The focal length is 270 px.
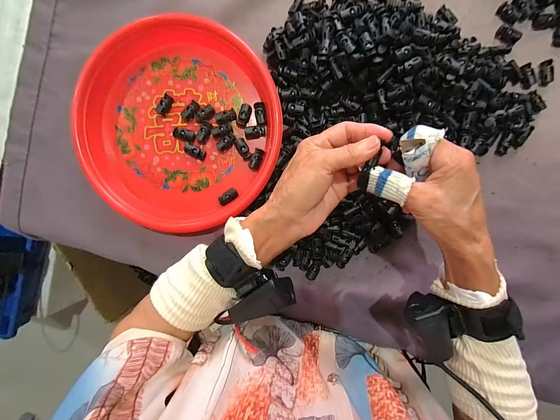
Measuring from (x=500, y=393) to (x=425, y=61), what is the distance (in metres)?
0.350

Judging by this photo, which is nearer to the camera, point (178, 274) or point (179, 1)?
point (178, 274)

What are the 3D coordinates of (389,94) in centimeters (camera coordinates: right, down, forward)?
(13.0, -13.6, 32.4)

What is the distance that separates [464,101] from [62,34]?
0.515 meters

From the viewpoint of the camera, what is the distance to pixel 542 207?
1.132ft

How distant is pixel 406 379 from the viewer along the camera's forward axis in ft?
1.073

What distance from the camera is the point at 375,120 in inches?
13.38

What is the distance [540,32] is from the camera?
0.340 meters

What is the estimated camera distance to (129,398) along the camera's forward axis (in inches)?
8.22

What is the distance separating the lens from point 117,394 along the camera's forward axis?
0.644 ft

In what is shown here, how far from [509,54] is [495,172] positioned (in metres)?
0.146

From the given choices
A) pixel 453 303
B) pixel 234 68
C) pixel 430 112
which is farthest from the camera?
pixel 234 68

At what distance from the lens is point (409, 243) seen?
35.2 cm

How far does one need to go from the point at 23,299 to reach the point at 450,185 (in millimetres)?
952

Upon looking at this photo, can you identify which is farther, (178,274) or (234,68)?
(234,68)

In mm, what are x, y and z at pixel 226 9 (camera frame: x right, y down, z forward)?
(-68, -256, 360)

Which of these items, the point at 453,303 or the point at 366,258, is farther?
the point at 366,258

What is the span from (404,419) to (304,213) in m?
0.198

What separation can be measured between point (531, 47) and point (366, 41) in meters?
0.219

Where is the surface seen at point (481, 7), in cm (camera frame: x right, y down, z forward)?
(25.3, -25.3, 34.5)

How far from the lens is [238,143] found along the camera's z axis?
14.06 inches

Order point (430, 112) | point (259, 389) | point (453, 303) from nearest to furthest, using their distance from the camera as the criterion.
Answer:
1. point (259, 389)
2. point (453, 303)
3. point (430, 112)

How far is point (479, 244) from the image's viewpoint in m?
0.223
